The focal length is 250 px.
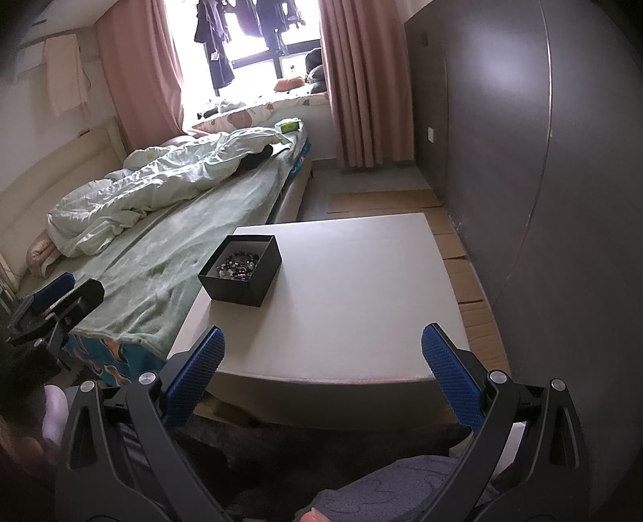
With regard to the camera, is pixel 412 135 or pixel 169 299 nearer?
pixel 169 299

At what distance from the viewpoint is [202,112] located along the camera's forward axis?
207.6 centimetres

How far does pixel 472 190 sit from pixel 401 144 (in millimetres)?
973

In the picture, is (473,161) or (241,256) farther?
(473,161)

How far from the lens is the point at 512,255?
2.035ft

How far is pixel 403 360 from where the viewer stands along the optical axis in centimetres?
27.6

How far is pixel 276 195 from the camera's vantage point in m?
0.942

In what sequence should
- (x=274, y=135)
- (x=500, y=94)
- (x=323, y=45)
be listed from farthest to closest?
(x=323, y=45) → (x=274, y=135) → (x=500, y=94)

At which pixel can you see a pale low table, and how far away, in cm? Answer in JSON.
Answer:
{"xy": [353, 290], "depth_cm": 38.7}

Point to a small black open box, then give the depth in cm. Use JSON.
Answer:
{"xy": [241, 270], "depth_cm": 42.2}

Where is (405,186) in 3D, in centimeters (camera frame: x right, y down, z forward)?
(56.7, -48.0, 157.3)

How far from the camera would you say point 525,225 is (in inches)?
21.14

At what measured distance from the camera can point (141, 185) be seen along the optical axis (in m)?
0.873

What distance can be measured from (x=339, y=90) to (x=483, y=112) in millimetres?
1122

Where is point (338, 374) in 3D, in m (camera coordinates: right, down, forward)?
(0.020, 0.143, 0.279)

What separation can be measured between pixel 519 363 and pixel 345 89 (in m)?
1.793

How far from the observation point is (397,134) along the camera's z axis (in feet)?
5.321

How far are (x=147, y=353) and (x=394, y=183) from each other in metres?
1.677

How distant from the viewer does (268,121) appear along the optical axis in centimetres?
173.9
